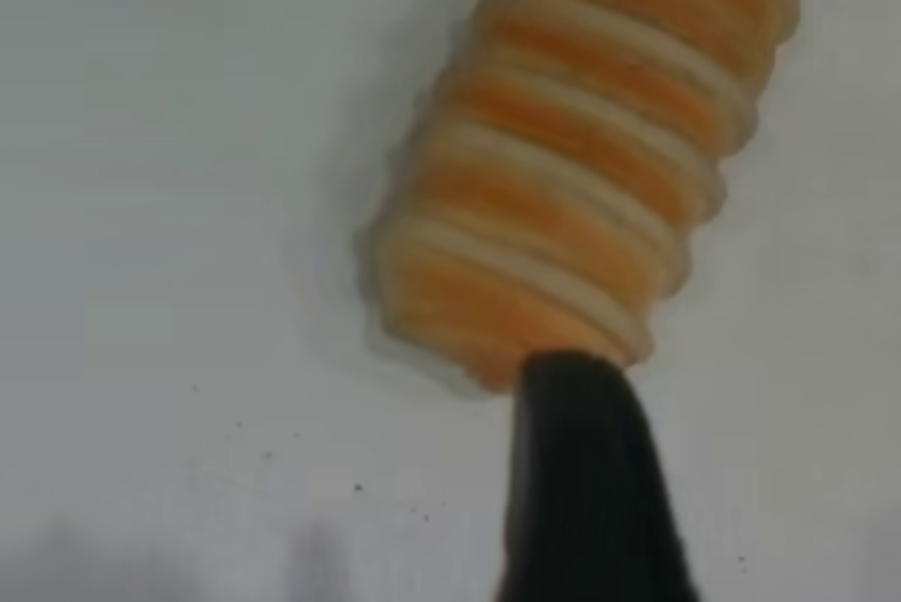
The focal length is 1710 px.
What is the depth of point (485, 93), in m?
0.314
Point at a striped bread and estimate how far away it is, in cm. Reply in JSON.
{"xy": [602, 91], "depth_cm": 31.0}
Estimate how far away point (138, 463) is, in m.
0.323
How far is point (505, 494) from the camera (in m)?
0.327
